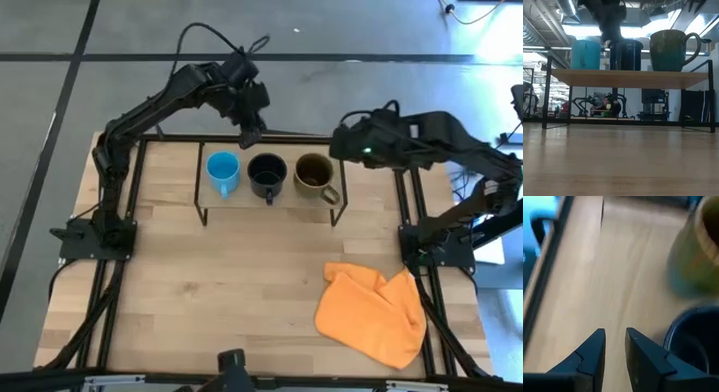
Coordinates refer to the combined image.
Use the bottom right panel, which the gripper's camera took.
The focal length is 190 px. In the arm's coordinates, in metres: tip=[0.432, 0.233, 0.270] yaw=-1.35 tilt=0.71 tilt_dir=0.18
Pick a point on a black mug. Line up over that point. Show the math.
Black mug: pixel (713, 344)
Where the gripper would land: (598, 362)
Offset right in the picture ≈ 0.130 m
Offset up in the picture ≈ 0.011 m
Picture right, in the arm's axes = (cos(yaw), sin(yaw)) = (cos(-1.35), sin(-1.35)) = (0.219, -0.976)
Picture up, in the arm's axes = (-sin(yaw), cos(yaw)) = (0.976, 0.219)
Move = offset right × picture right + offset up × picture up = 0.130 × (0.219, -0.976) + 0.011 × (0.976, 0.219) = (0.039, -0.124) m
New position = tip + move = (0.432, 0.233) + (0.039, -0.124) = (0.471, 0.109) m
Length of the move = √(0.039² + (-0.124)²) = 0.130 m
Lined up before moving (within 0.02 m)? 0.130 ≥ 0.02, so no
